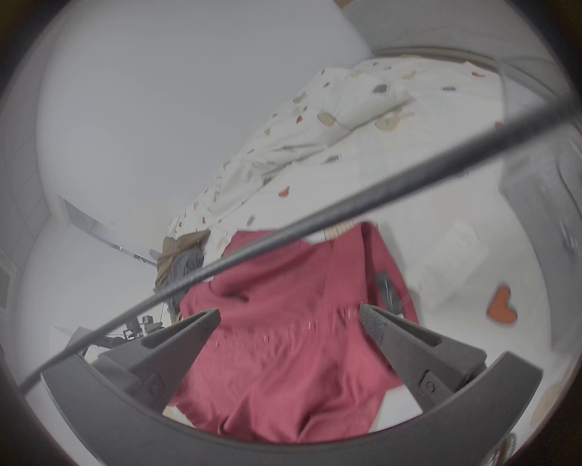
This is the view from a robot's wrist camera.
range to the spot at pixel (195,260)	601mm
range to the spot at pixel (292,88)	655mm
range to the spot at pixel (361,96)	264mm
